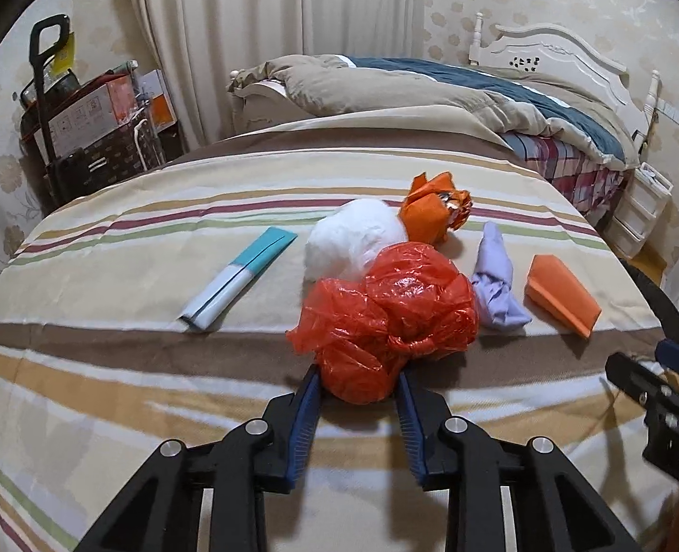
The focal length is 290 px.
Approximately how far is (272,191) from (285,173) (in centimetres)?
3.4

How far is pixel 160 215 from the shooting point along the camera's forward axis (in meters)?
0.235

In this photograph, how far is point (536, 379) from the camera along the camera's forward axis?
0.382ft

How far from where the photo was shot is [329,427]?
11.0 cm

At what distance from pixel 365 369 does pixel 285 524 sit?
71 millimetres

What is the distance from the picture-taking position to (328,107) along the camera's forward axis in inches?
19.42

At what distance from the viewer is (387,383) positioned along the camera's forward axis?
108mm

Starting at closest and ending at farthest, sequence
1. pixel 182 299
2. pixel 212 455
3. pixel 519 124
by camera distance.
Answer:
pixel 212 455
pixel 182 299
pixel 519 124

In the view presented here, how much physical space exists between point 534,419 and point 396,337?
0.082m

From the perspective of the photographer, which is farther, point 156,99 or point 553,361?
point 156,99

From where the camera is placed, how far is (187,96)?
1.351 m

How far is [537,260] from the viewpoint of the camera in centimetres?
15.7

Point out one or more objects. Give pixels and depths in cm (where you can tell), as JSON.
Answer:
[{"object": "striped cloth-covered table", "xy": [115, 359], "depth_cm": 13.0}, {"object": "white wad", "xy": [348, 241], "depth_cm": 13.3}, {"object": "crumpled red plastic bag", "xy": [392, 312], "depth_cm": 10.6}, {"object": "trolley", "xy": [82, 120]}, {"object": "folded orange paper", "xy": [564, 297], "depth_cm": 13.8}, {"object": "lilac crumpled paper", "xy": [497, 283], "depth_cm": 13.8}]

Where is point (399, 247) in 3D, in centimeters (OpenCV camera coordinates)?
(2.5, -1.2, 12.1)

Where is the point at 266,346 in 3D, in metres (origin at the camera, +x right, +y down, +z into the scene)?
(-0.036, 0.034, 0.138)

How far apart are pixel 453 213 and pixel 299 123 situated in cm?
25.3

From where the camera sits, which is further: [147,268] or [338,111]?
[338,111]

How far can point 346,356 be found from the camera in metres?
0.106
